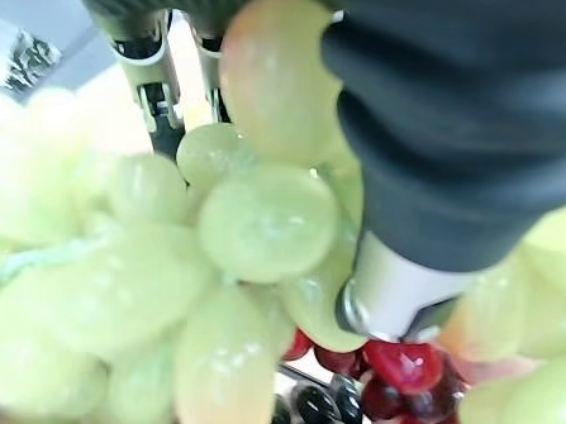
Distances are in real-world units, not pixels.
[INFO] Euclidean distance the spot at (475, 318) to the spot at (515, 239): 3.9 centimetres
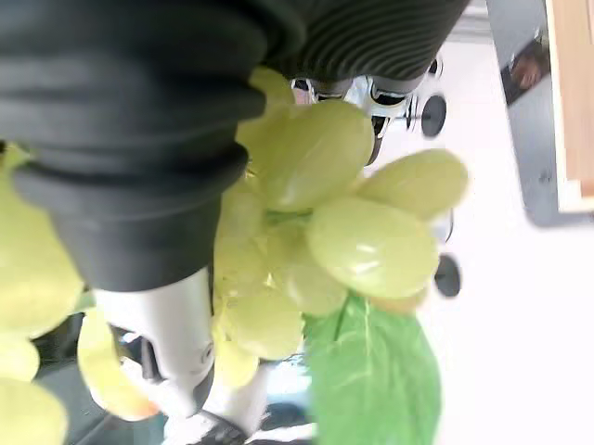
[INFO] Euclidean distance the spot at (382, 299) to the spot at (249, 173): 6.0 centimetres
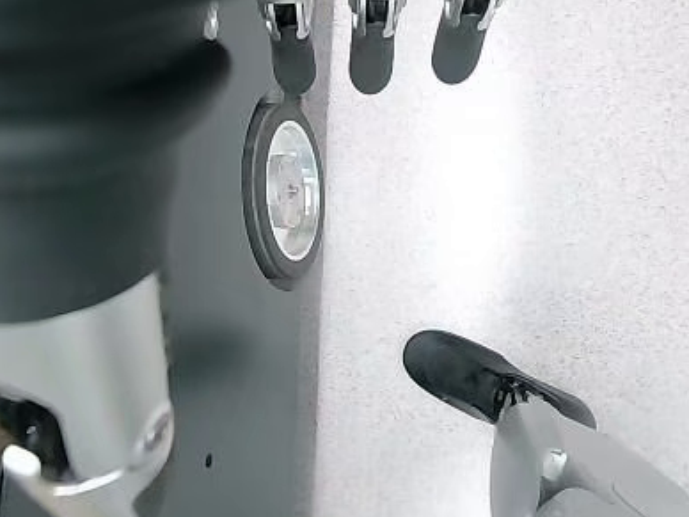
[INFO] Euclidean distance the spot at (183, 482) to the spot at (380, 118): 45.4 centimetres
